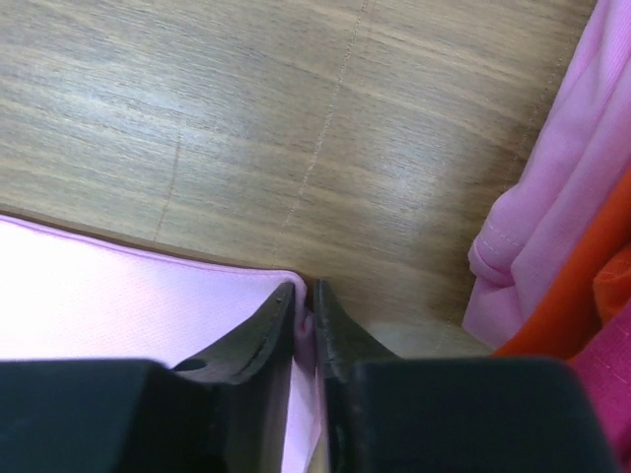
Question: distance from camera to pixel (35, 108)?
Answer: about 141 mm

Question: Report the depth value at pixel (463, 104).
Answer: about 136 mm

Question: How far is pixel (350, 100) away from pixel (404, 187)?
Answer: about 37 mm

